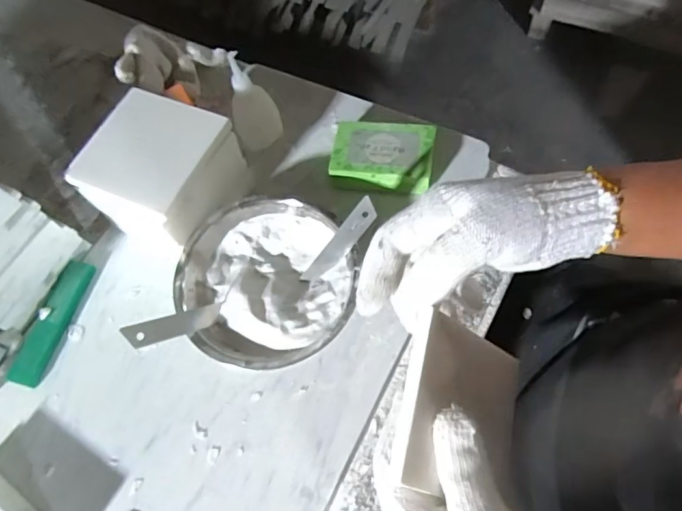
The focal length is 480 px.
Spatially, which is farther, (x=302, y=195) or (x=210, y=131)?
(x=302, y=195)

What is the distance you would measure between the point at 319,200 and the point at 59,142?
1.008 ft

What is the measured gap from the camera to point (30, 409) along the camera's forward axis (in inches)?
15.63

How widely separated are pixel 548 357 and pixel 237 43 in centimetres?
140.1

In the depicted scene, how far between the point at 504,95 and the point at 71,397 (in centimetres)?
145.6

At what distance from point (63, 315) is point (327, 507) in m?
0.28

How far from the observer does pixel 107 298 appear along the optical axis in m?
0.43

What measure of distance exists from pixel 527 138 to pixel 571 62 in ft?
1.17

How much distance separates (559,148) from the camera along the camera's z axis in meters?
1.38

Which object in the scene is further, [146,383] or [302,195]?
[302,195]

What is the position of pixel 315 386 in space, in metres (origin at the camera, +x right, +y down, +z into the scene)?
(-0.021, 0.105, 0.383)

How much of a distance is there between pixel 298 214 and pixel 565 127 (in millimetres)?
1274

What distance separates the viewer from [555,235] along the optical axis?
0.28 metres

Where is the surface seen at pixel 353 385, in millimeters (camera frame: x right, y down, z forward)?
(10, 104, 382)

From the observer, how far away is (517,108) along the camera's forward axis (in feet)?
4.82

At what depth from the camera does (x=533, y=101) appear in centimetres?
148.4

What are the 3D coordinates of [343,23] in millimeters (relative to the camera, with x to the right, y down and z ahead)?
(9, -743, 1530)

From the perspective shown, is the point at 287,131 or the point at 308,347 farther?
the point at 287,131

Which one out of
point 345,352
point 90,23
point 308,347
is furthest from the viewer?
point 90,23

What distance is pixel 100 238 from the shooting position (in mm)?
456

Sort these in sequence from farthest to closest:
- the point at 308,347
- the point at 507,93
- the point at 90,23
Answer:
the point at 507,93
the point at 90,23
the point at 308,347

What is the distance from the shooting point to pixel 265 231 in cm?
42.3

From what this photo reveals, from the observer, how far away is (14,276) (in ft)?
1.29
